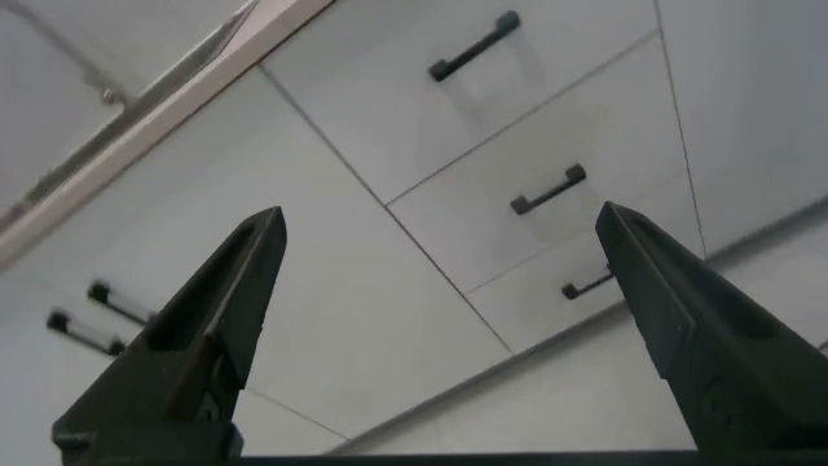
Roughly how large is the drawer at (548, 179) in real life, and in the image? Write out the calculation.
Real span ≈ 36.4 cm
Opposite edges: (430, 253), (672, 102)
Apparent span = √((672 − 430)² + (253 − 102)²) = 285 px
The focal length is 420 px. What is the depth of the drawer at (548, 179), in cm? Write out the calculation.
Distance from the camera = focal length × real span ÷ apparent span = 420 × 36.4 ÷ 285 = 53.6 cm
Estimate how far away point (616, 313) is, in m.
0.853
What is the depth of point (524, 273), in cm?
65.7
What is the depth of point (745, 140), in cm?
58.0
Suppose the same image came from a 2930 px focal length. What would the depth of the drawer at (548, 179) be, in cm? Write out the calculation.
Distance from the camera = focal length × real span ÷ apparent span = 2930 × 36.4 ÷ 285 = 374.2 cm
